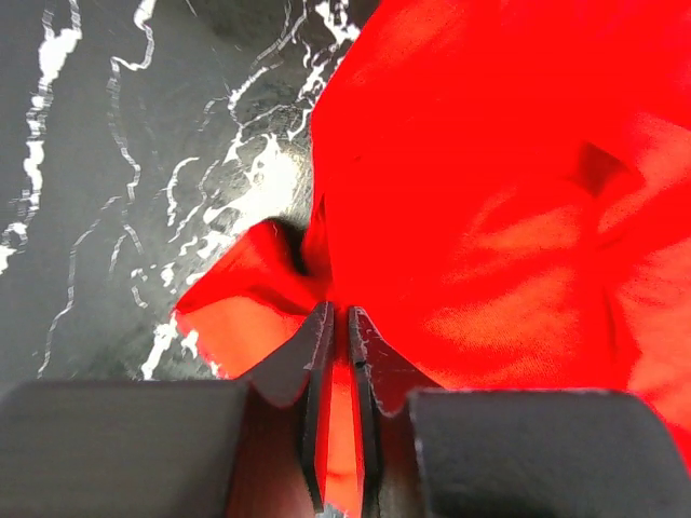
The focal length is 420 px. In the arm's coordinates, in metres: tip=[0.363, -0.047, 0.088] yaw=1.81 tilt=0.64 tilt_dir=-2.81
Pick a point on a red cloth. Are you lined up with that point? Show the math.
Red cloth: at (502, 142)
Going straight down, the gripper lands at: (349, 282)
Error right in the image ≈ 0.067 m
Error up in the image ≈ 0.064 m
Image right, in the arm's axes = (cos(yaw), sin(yaw)) = (cos(1.81), sin(1.81)) = (-0.237, 0.972)
Image up, in the arm's axes = (-sin(yaw), cos(yaw)) = (-0.972, -0.237)
Move = error right · image right + error up · image up = 0.067 · (-0.237, 0.972) + 0.064 · (-0.972, -0.237) = (-0.078, 0.050) m
Target = tip + move = (0.363, -0.047) + (-0.078, 0.050) = (0.285, 0.003) m
Distance to move = √((-0.078)² + 0.050²) = 0.093 m
Lined up (within 0.02 m)? 0.093 ≥ 0.02, so no
